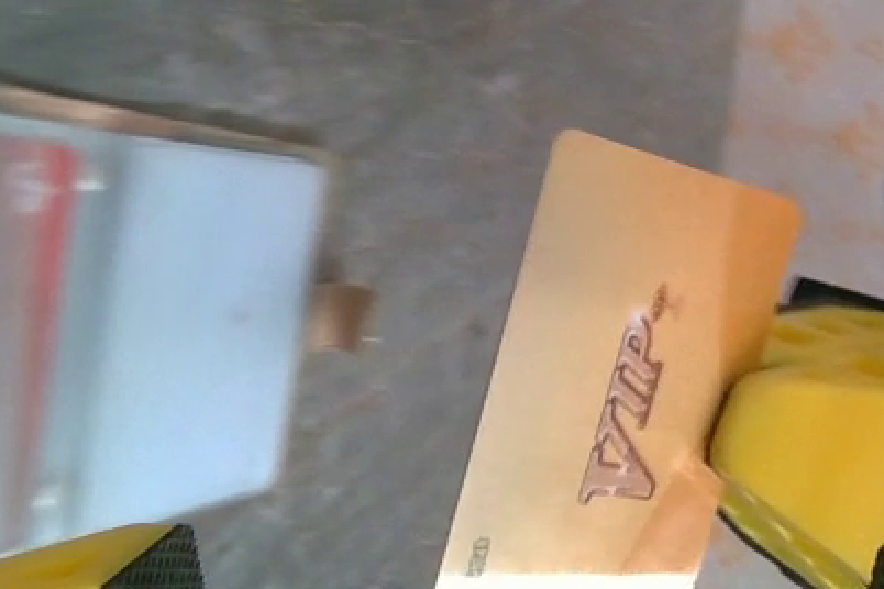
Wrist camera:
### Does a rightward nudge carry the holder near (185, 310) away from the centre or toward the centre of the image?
Toward the centre.

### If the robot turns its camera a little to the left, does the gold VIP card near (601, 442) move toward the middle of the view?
No.

